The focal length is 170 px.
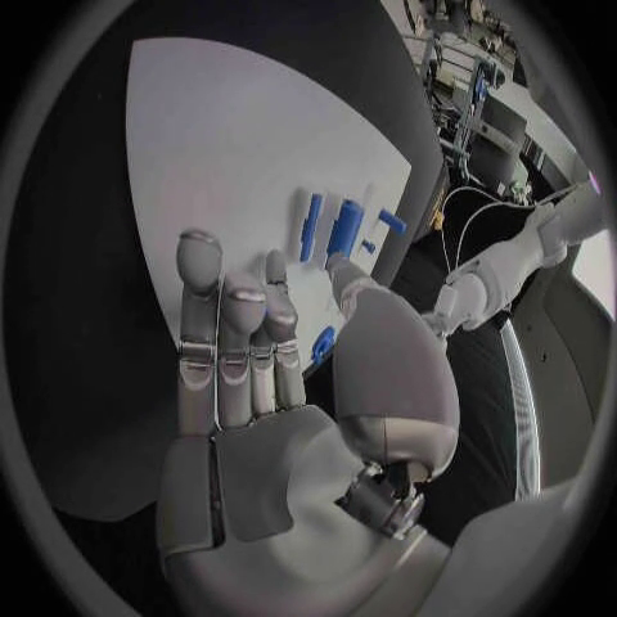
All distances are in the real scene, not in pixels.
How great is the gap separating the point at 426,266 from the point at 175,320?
2882 mm

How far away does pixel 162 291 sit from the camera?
0.09m

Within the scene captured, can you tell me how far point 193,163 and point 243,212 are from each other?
4.4 centimetres

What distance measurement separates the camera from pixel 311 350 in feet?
1.18

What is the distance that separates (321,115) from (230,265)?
0.389 ft

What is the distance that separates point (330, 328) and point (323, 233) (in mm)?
205

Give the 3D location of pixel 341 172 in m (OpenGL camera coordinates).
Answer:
(0.037, 0.106, -0.148)

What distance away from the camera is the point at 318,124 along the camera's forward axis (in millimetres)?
105

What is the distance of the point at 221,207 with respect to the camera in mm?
96

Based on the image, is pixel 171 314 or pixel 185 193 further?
pixel 171 314

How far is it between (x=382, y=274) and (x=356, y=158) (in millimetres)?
389

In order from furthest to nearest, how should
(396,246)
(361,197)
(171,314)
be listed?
(396,246)
(361,197)
(171,314)

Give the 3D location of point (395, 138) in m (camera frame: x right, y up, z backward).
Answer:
(0.127, 0.189, -0.176)

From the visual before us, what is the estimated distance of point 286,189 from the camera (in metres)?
0.12

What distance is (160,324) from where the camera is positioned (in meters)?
0.10

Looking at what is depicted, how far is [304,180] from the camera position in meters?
0.13

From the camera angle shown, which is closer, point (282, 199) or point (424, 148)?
point (282, 199)

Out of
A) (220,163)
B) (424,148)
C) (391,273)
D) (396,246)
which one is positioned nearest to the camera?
(220,163)

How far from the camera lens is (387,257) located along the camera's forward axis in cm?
44.0

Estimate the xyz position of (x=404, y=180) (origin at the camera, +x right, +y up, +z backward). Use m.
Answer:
(0.188, 0.190, -0.258)

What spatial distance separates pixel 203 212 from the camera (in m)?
0.09

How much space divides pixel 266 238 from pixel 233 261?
31 millimetres

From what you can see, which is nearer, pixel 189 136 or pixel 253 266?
pixel 189 136
